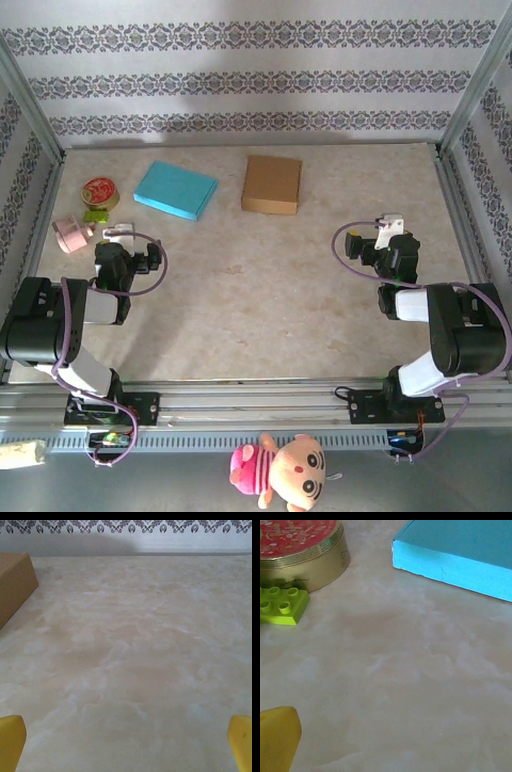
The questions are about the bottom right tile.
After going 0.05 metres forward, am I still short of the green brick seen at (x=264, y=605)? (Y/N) Y.
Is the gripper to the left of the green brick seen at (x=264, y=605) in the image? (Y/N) N.
